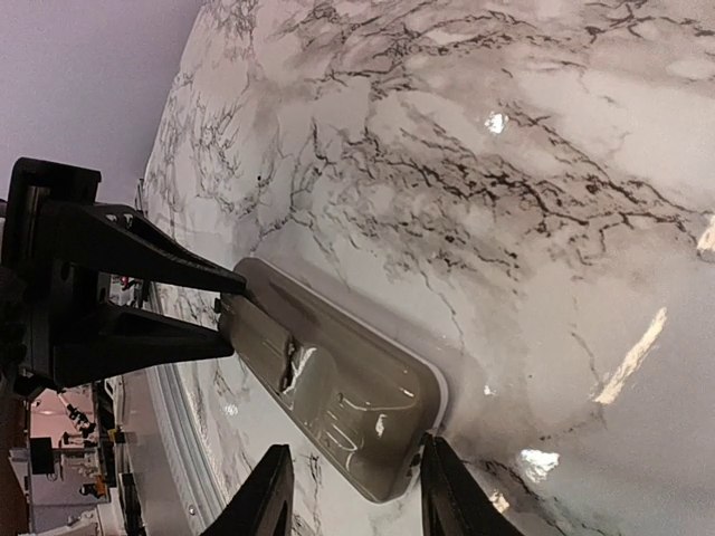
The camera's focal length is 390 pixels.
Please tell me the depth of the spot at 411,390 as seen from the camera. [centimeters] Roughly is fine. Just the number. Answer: 10
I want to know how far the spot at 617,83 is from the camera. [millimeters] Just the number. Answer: 72
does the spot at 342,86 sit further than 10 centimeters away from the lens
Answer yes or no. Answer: yes
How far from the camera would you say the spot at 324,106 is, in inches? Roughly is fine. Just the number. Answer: 7
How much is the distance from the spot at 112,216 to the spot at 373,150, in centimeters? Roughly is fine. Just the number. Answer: 11
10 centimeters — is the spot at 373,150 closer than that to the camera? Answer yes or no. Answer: no
